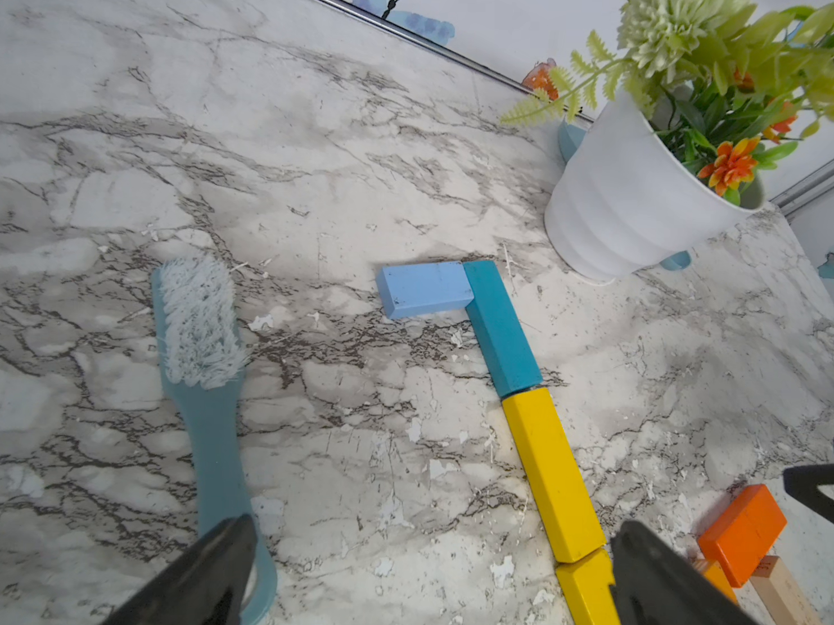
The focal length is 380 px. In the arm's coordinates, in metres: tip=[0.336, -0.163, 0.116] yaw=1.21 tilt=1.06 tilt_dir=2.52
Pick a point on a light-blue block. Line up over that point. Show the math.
Light-blue block: at (420, 289)
Going straight down, the gripper lands at: (335, 545)
Error right in the image ≈ 0.034 m
Error up in the image ≈ 0.134 m
Image right, in the arm's axes = (cos(yaw), sin(yaw)) = (cos(1.21), sin(1.21)) = (0.353, 0.936)
Image up, in the arm's axes = (-sin(yaw), cos(yaw)) = (-0.936, 0.353)
Move = error right × image right + error up × image up = 0.034 × (0.353, 0.936) + 0.134 × (-0.936, 0.353) = (-0.113, 0.079) m
Target = tip + move = (0.336, -0.163) + (-0.113, 0.079) = (0.223, -0.084) m
Length of the move = √((-0.113)² + 0.079²) = 0.138 m
Already lined up (within 0.02 m)? 0.138 ≥ 0.02, so no
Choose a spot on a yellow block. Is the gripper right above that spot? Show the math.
Yellow block: at (570, 520)
Going straight down, the gripper lands at: (335, 545)
Error right in the image ≈ 0.129 m
Error up in the image ≈ 0.011 m
Image right, in the arm's axes = (cos(yaw), sin(yaw)) = (cos(1.21), sin(1.21)) = (0.353, 0.936)
Image up, in the arm's axes = (-sin(yaw), cos(yaw)) = (-0.936, 0.353)
Move = error right × image right + error up × image up = 0.129 × (0.353, 0.936) + 0.011 × (-0.936, 0.353) = (0.035, 0.125) m
Target = tip + move = (0.336, -0.163) + (0.035, 0.125) = (0.371, -0.038) m
Length of the move = √(0.035² + 0.125²) = 0.130 m
Lined up (within 0.02 m)? 0.130 ≥ 0.02, so no
